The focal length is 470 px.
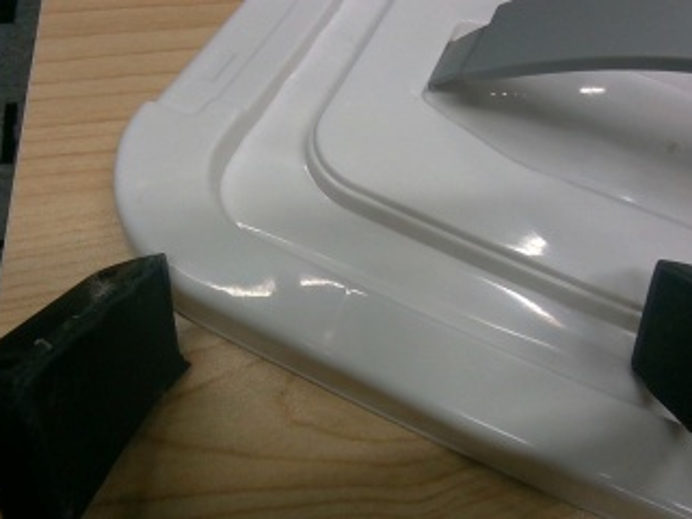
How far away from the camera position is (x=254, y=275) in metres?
0.098

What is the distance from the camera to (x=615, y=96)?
0.421 feet

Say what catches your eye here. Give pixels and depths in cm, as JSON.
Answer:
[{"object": "grey handle", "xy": [649, 42], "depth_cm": 9.0}]

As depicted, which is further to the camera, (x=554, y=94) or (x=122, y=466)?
(x=554, y=94)

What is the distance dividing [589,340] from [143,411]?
3.54 inches

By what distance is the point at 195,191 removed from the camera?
0.348 ft

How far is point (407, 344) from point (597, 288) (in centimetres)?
4.7

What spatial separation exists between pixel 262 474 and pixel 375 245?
5.4 centimetres

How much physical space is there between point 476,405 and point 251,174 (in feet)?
0.239

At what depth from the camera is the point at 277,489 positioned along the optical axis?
0.303 feet

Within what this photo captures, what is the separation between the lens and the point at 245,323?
9.5 centimetres

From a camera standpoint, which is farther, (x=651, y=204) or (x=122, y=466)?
(x=651, y=204)

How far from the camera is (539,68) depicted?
0.339 ft

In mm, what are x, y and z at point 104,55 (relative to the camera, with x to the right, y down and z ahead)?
(-72, -61, 141)

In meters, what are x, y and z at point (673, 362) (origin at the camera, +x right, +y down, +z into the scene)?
(0.053, 0.017, 0.074)

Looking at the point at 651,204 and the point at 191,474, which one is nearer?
the point at 191,474

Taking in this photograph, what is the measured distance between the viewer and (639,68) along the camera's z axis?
91 mm

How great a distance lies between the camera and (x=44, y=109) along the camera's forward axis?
0.132 m
